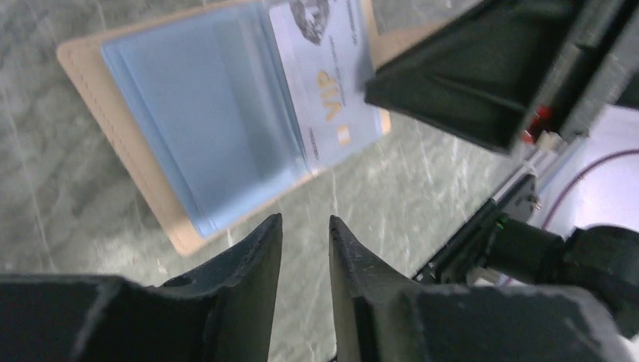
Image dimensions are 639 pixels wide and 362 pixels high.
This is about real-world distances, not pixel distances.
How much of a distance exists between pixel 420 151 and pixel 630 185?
47.1 cm

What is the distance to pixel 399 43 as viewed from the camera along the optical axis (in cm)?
22.2

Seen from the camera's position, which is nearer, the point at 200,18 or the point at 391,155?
the point at 200,18

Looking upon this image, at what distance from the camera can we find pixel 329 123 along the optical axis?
0.621ft

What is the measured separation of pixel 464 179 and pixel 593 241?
123 mm

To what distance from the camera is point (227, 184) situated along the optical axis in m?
0.166

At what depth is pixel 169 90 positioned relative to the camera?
137 mm

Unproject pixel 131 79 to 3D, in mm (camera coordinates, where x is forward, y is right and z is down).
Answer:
(128, -75, -40)

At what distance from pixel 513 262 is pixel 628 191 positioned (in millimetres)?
341

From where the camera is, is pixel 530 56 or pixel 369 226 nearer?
pixel 530 56

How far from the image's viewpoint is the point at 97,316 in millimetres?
31

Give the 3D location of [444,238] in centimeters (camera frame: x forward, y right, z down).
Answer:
(32.8, 12.6, 5.8)

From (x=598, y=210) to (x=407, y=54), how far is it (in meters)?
0.591

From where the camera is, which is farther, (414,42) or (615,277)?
(615,277)

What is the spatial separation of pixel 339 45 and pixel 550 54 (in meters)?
0.099

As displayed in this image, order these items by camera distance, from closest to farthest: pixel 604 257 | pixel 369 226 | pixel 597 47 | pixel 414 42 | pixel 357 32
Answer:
pixel 597 47, pixel 357 32, pixel 414 42, pixel 369 226, pixel 604 257

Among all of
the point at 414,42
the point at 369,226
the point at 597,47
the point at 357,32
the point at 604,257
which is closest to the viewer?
the point at 597,47

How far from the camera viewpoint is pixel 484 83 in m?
0.156

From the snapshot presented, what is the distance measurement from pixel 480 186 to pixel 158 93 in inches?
12.68

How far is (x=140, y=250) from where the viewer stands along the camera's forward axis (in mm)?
156

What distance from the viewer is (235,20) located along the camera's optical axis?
14.7 centimetres

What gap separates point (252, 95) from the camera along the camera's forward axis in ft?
0.530

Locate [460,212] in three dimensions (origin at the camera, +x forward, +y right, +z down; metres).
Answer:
(0.334, 0.144, 0.032)
